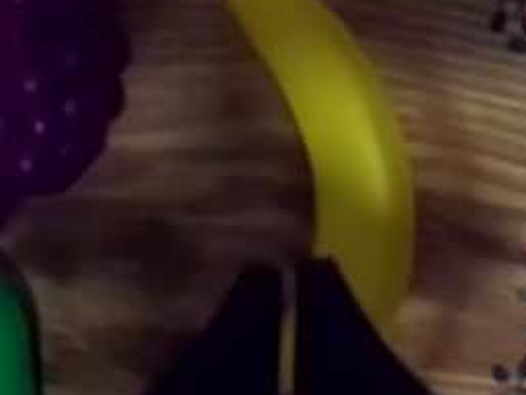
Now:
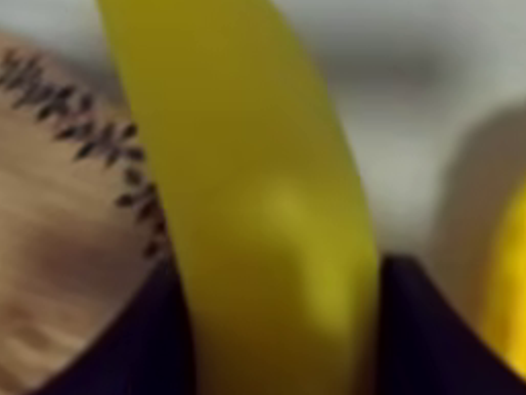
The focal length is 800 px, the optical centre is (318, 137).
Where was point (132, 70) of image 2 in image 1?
moved
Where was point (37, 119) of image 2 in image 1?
out of view
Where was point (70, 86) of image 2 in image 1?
out of view
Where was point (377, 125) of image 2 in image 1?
out of view
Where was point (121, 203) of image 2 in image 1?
out of view
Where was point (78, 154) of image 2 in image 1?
out of view
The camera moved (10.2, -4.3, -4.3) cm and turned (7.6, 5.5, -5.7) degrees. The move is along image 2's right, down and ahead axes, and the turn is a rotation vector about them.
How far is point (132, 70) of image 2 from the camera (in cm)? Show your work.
Match in image 1: it moved, so can't triangulate
Depth by eye ≈ 12.5 cm
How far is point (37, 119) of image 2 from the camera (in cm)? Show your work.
Match in image 1: out of view, so can't triangulate
Depth by eye ≈ 31.4 cm
